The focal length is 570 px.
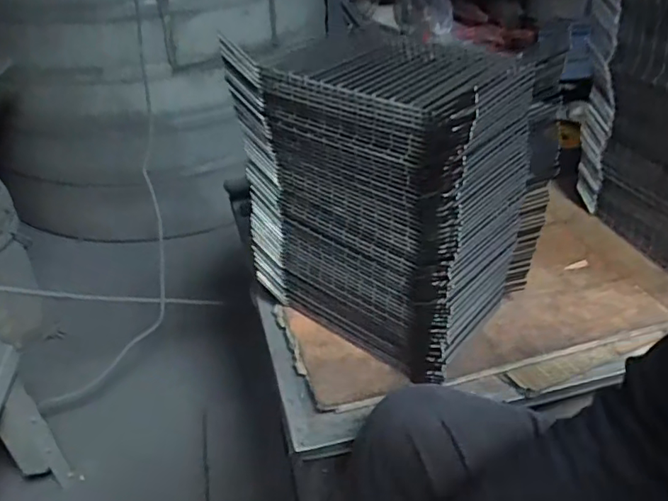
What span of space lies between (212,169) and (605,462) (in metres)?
1.355

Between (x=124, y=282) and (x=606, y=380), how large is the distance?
1.450 metres

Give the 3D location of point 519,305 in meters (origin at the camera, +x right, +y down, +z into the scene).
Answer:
(0.253, 0.075, 0.771)

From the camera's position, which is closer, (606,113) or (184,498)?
(606,113)

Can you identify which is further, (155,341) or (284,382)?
(155,341)

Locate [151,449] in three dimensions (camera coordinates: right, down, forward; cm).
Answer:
(-35.6, 38.8, 110.6)

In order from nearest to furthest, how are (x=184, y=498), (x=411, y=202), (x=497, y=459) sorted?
(x=497, y=459), (x=411, y=202), (x=184, y=498)

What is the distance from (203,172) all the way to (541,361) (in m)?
1.117

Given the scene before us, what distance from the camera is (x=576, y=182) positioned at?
1.015m

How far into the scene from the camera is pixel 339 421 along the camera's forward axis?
0.640 metres

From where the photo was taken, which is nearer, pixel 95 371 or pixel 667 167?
pixel 667 167

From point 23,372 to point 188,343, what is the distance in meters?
0.464

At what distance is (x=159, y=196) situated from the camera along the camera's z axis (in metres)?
1.572

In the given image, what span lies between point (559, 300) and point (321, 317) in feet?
1.116

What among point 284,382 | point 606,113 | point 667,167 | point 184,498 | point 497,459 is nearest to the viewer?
point 497,459

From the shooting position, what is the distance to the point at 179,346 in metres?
1.235

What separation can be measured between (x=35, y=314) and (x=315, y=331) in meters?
0.898

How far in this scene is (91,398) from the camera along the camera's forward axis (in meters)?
1.209

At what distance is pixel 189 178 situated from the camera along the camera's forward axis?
155.6cm

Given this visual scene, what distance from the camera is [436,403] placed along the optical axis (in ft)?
1.769

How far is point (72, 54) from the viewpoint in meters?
1.321

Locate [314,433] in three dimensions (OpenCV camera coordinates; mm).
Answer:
(-22, 199, 616)

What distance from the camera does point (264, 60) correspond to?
1.456m
